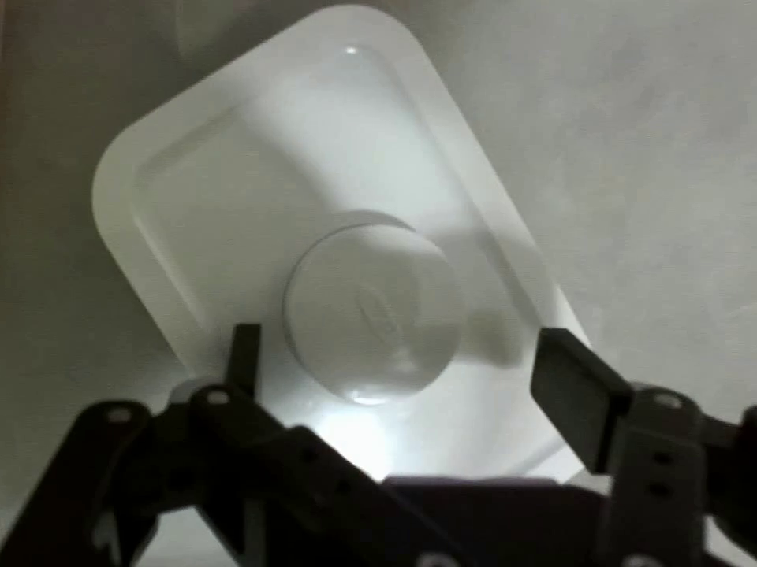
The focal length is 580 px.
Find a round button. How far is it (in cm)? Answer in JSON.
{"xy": [371, 308], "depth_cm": 15.7}
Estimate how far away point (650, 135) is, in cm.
21.3
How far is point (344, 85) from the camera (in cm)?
15.8
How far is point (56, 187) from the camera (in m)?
0.188
